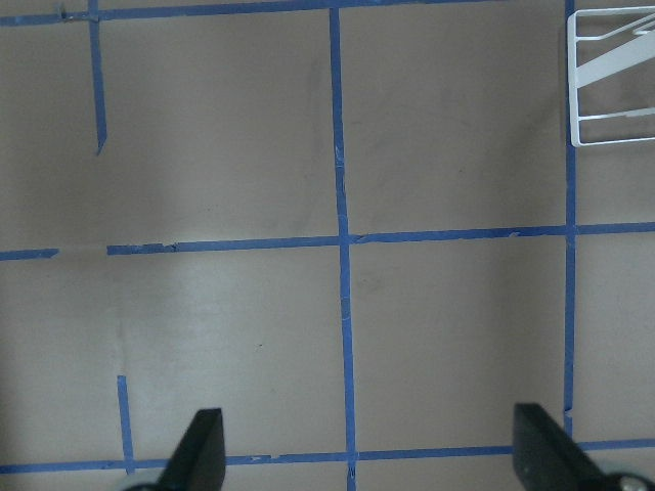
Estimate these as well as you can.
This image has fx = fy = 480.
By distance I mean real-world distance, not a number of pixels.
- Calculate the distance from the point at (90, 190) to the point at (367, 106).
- ~0.301 meters
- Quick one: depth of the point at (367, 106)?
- ~0.487 meters
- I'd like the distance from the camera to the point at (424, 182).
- ~0.495 meters
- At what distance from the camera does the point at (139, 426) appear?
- ~0.523 meters
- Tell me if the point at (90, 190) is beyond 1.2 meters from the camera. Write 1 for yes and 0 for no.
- 0
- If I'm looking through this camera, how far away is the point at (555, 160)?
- ~0.491 meters
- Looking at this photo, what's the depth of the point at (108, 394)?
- ~0.520 meters
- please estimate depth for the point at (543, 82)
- ~0.483 meters
